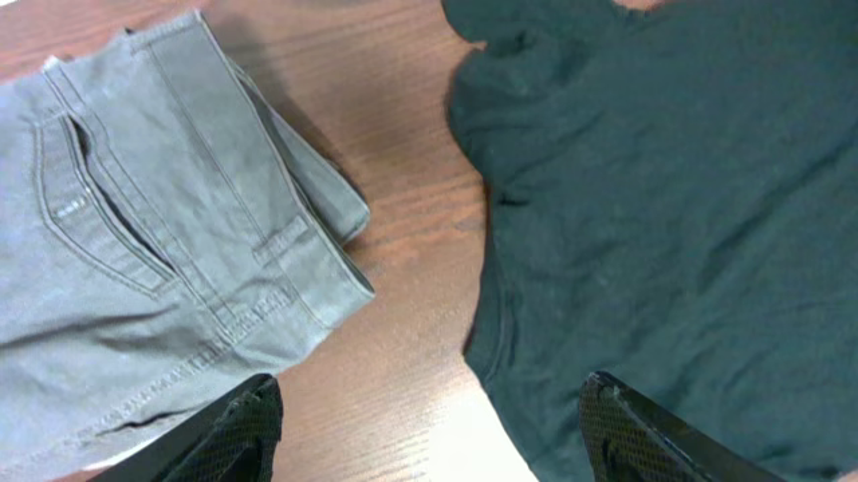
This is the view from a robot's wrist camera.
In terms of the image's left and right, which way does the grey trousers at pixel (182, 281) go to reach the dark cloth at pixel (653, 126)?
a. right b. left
a
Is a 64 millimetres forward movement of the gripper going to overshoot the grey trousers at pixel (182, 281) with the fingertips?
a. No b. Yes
a
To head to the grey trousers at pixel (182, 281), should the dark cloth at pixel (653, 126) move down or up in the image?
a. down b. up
a
